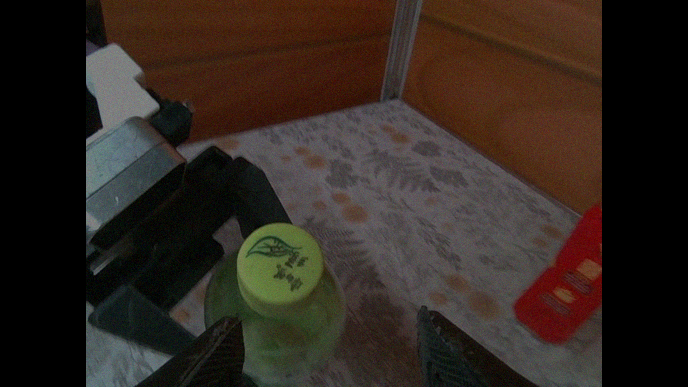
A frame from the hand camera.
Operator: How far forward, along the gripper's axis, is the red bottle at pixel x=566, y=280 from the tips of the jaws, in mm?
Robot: Depth-wise, along the approach, the red bottle at pixel x=566, y=280 lies in front of the fingers by 201 mm.
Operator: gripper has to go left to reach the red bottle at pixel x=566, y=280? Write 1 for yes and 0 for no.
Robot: 0
